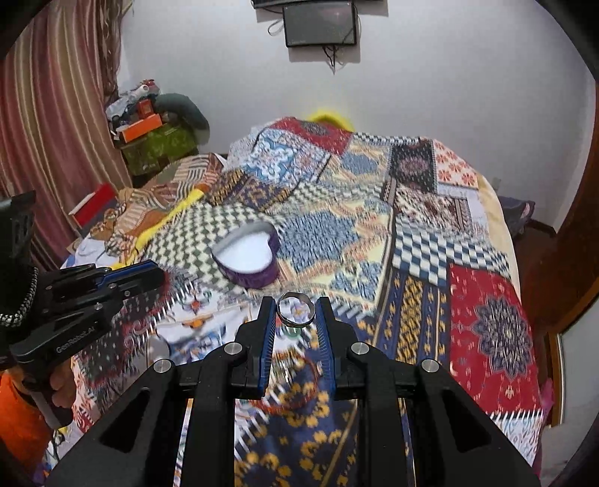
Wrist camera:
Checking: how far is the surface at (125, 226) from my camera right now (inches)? 28.1in
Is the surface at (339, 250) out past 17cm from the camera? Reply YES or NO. YES
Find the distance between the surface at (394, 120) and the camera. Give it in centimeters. 113.0cm
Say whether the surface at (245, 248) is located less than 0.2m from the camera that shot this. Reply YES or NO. NO
